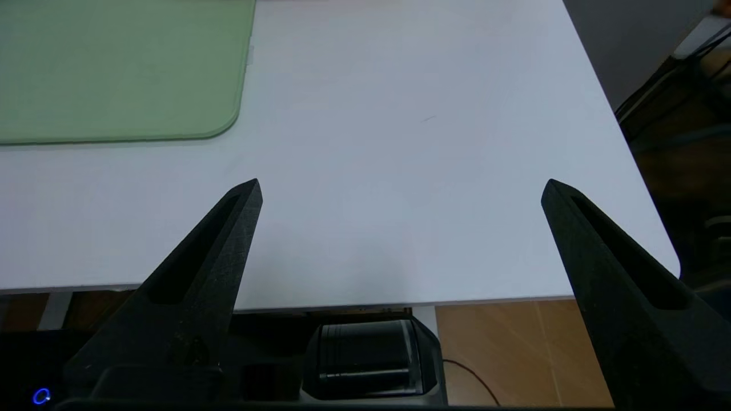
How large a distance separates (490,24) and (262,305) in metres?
0.424

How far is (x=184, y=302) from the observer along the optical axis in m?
0.073

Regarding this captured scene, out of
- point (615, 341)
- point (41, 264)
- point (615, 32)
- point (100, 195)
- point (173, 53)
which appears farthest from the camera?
point (615, 32)

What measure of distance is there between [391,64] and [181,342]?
0.409m

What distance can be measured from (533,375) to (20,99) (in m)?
1.188

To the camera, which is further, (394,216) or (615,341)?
(394,216)

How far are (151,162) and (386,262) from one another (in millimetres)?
248

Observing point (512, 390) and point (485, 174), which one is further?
point (512, 390)

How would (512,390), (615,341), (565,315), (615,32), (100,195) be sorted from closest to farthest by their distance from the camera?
(615,341) < (100,195) < (615,32) < (512,390) < (565,315)

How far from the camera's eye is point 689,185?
4.245 ft

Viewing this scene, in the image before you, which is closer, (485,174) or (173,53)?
(485,174)

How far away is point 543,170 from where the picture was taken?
0.363 meters

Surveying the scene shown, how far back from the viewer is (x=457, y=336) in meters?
1.061

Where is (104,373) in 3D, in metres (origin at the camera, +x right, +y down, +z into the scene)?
(-0.040, 0.025, 0.055)

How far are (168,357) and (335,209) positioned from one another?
0.278m

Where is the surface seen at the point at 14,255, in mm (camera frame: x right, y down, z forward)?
(-302, 41, 313)

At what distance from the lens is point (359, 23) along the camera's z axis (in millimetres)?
458

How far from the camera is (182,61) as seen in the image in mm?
418

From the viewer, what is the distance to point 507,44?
446mm

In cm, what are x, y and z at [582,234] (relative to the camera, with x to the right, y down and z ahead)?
(5.6, 0.7, 9.6)

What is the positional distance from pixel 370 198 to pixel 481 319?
87.7 centimetres

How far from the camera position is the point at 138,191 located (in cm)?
34.4

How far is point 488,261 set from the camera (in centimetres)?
31.9
